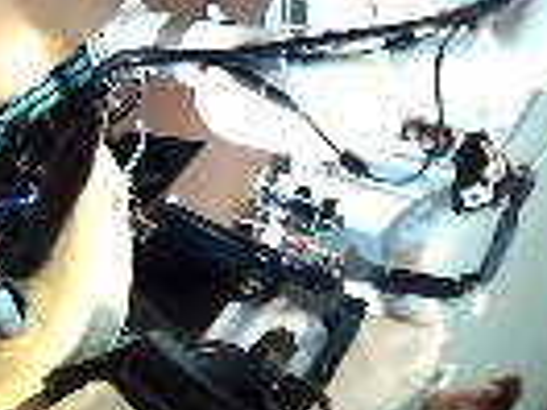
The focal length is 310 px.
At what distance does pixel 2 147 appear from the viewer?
34.1 cm

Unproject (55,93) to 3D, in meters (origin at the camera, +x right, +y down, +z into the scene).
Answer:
(-0.311, -0.133, 0.375)

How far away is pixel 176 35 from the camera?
13.79 inches

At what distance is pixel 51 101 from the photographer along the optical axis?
0.376m

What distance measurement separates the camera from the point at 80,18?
0.884ft

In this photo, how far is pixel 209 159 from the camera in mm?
2775

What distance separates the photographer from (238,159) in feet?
11.534

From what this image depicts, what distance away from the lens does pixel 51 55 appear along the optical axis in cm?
26.4

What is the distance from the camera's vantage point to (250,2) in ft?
7.436

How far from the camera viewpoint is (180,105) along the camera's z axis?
76.31 inches
